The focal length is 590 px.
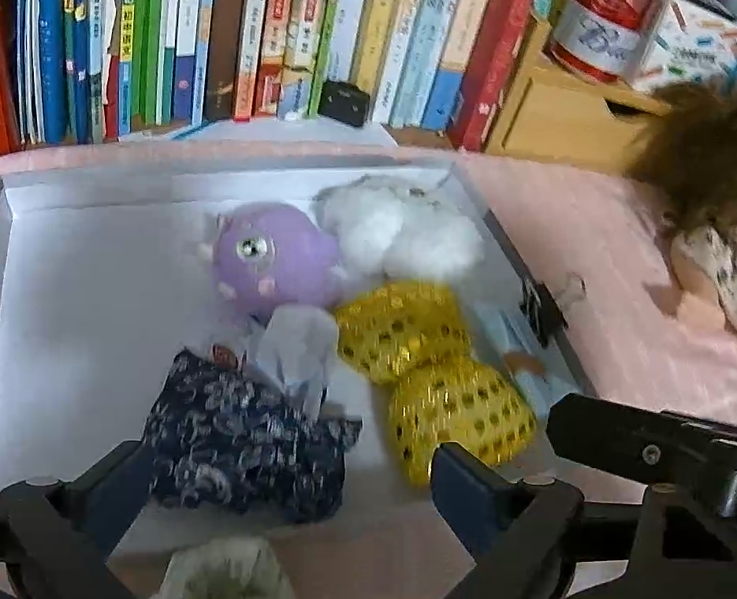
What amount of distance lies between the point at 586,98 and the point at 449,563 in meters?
0.386

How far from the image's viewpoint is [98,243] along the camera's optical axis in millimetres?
312

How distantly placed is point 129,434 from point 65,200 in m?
0.161

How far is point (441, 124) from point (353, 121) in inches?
3.22

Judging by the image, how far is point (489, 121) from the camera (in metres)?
0.462

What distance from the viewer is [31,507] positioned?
0.077 metres

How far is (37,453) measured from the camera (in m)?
0.226

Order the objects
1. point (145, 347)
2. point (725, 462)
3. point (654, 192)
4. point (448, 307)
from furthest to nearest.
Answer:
1. point (654, 192)
2. point (448, 307)
3. point (145, 347)
4. point (725, 462)

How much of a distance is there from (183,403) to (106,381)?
51mm

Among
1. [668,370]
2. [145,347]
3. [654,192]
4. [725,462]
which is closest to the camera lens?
[725,462]

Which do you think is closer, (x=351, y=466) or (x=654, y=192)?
(x=351, y=466)

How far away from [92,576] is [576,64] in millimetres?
475

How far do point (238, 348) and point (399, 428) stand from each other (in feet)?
0.279

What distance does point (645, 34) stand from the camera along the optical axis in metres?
0.413

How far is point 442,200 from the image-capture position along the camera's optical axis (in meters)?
0.351

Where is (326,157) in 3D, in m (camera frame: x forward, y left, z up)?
(0.375, 0.026, 0.092)

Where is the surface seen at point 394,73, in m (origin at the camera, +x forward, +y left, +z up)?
(0.450, -0.024, 0.181)

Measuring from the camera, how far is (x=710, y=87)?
0.441 meters

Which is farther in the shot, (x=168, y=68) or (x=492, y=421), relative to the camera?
(x=168, y=68)

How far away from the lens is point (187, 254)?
1.055 feet

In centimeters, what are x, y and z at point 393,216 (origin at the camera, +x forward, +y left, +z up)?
(33.6, -1.5, 4.8)

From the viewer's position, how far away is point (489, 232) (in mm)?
368
